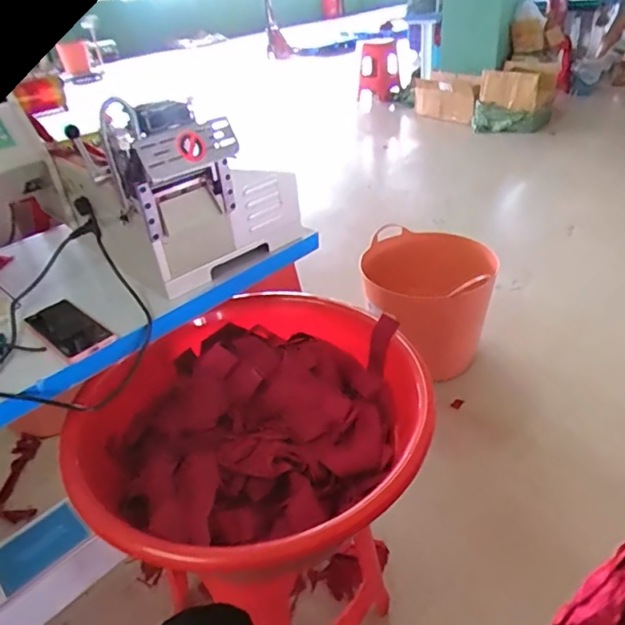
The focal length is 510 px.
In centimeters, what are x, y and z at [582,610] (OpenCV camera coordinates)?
(40.0, 44.1, 75.9)

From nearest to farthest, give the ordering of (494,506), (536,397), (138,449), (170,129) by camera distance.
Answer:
(170,129), (138,449), (494,506), (536,397)

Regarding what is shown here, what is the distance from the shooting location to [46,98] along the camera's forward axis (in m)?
0.876

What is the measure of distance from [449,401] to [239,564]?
1.137m

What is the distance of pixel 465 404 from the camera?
160.6 centimetres

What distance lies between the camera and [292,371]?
33.48 inches

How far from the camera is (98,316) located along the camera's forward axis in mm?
923

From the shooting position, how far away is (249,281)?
921 mm

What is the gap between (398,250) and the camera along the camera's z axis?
5.525ft

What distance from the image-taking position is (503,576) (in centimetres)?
120.0

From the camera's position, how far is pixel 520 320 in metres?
1.875

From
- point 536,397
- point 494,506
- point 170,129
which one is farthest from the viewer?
point 536,397

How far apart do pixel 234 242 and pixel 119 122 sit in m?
0.249

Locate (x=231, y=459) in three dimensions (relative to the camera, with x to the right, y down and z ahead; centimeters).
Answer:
(-12.0, 21.9, 76.3)

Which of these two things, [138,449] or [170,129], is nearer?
[170,129]

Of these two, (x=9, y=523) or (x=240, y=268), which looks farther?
(x=9, y=523)

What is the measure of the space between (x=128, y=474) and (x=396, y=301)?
3.075ft

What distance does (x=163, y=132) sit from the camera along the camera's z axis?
2.264ft

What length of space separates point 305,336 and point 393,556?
62.7 centimetres

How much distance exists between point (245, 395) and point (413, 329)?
80.0 cm

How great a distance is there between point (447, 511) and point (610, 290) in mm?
1298

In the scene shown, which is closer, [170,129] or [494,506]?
[170,129]

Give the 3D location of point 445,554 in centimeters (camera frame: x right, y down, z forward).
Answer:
(32.1, 58.2, 123.3)
